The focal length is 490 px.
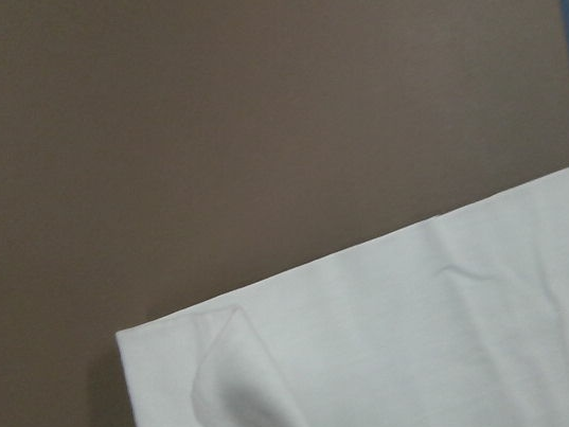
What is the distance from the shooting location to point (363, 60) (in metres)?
0.260

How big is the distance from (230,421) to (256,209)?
0.305 feet

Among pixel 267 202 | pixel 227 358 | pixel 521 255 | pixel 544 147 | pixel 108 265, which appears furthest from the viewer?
pixel 544 147

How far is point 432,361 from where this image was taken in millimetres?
225

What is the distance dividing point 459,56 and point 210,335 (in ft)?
0.659

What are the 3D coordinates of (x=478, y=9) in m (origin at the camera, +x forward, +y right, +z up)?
(0.286, 0.110, 0.116)

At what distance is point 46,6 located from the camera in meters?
0.227

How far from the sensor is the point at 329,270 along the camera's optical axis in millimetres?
226

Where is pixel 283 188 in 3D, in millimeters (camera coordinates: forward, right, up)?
(233, -1, 12)

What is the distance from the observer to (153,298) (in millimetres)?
207

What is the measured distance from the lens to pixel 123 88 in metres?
0.226

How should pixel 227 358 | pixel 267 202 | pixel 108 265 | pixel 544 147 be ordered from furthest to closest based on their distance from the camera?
pixel 544 147 → pixel 267 202 → pixel 108 265 → pixel 227 358

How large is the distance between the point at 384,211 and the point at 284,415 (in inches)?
4.50

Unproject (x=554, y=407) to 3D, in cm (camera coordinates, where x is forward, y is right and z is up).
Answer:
(23.4, 13.0, -9.3)

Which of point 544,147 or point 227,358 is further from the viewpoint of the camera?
point 544,147

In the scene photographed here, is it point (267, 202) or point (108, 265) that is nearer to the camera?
point (108, 265)

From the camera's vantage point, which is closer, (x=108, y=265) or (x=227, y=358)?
(x=227, y=358)

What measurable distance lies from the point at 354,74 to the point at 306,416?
167 mm

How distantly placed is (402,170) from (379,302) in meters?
0.069

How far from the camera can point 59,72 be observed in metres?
0.221

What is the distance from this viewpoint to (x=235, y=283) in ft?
0.713

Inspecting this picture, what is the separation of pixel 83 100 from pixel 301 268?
12.3 centimetres

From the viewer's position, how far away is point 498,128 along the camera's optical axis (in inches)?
10.62
